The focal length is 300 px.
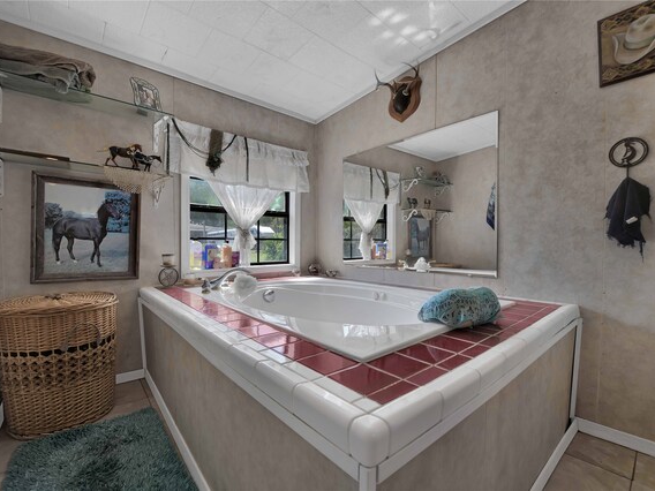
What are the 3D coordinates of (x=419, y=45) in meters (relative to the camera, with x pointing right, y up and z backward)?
(0.61, 1.34, -2.01)

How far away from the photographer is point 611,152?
1433mm

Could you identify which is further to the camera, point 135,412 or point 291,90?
point 291,90

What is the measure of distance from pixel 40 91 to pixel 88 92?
0.26 meters

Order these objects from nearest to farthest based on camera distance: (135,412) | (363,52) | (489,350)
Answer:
(489,350), (135,412), (363,52)

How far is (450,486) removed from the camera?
2.29ft

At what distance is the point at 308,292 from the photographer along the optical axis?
2.48m

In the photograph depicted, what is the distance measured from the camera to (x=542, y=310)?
4.74 ft

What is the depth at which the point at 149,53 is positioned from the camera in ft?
6.76

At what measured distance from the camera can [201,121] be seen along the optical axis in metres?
2.44

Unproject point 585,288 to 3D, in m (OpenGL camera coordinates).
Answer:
(1.30, -0.22, -1.53)

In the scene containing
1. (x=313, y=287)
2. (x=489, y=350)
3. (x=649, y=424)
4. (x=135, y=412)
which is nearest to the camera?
(x=489, y=350)

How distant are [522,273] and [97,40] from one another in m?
3.02

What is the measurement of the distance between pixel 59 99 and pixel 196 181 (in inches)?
37.1

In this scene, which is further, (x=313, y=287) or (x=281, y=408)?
(x=313, y=287)

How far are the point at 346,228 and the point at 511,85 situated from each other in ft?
5.31

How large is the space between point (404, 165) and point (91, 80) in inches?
83.0

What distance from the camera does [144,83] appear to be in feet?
6.74

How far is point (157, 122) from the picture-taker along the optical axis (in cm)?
221

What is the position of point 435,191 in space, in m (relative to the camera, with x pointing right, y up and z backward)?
(0.78, 0.39, -2.19)

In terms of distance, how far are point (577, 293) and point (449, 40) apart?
5.60 ft

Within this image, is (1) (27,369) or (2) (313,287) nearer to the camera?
(1) (27,369)

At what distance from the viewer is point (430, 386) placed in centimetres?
68
